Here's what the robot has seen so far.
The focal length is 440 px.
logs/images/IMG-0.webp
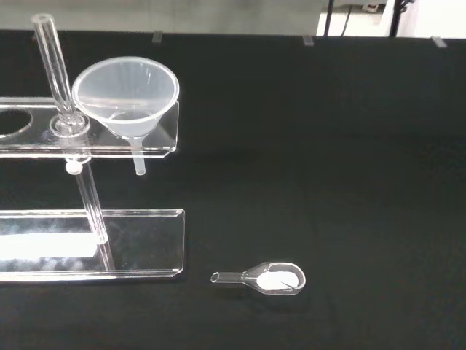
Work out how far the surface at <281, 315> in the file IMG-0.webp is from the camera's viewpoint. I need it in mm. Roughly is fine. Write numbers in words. four hundred eighty-six millimetres
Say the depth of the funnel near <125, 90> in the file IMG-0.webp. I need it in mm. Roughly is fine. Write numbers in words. four hundred twenty-one millimetres
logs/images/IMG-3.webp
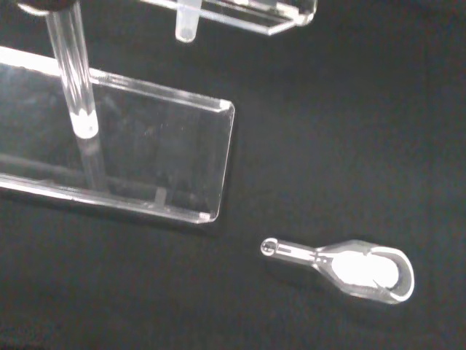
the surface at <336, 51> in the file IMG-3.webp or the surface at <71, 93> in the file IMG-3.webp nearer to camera the surface at <71, 93> in the file IMG-3.webp
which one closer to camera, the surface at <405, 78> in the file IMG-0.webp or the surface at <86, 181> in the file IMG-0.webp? the surface at <86, 181> in the file IMG-0.webp
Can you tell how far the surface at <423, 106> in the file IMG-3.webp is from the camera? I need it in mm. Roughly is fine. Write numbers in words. three hundred eighty-three millimetres
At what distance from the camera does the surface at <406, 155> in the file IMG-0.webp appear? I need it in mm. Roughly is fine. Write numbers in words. six hundred eighty-six millimetres
